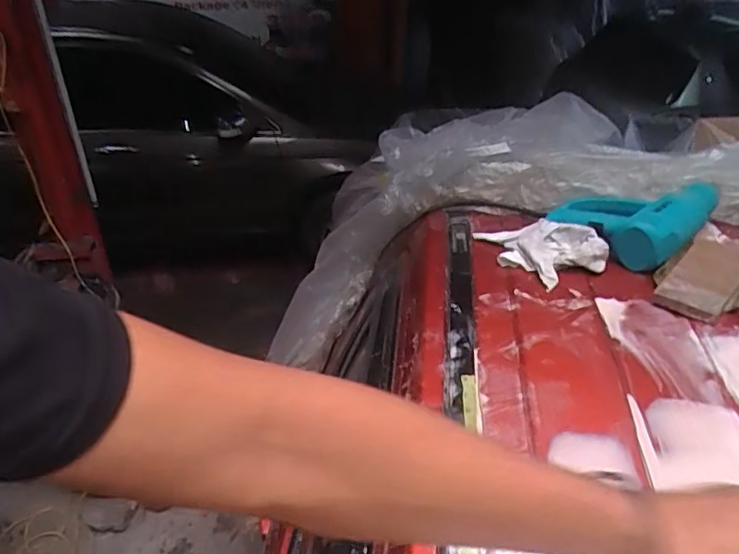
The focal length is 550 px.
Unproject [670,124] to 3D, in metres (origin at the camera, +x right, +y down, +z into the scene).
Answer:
(1.289, -0.654, 2.433)

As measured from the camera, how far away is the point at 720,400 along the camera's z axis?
24.75 inches

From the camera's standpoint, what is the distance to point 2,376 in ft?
0.554

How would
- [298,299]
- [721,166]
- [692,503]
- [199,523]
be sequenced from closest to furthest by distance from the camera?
[692,503]
[721,166]
[298,299]
[199,523]

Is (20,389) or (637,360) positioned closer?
(20,389)

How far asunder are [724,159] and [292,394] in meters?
0.919

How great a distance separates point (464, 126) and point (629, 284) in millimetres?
772

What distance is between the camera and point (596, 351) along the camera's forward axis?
689 mm

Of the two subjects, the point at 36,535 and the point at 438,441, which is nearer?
the point at 438,441

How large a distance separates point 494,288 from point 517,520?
0.520 metres

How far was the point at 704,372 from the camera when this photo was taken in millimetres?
658

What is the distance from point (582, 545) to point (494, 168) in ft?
2.464

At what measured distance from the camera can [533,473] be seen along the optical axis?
0.316 m

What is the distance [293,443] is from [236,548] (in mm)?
2309

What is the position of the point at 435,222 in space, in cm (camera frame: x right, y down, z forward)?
(12.4, -10.2, 105.2)

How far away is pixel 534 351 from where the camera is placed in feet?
2.281

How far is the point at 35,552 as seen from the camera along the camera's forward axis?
7.401ft

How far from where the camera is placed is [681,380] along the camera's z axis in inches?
25.56

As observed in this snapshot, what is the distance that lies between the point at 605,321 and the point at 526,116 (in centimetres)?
97.7

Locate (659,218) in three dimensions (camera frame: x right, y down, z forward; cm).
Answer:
(41.6, -8.4, 81.5)

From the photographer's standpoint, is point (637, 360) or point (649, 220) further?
point (649, 220)

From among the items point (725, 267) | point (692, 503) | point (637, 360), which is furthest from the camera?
point (725, 267)

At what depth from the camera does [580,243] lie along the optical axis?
2.699 feet
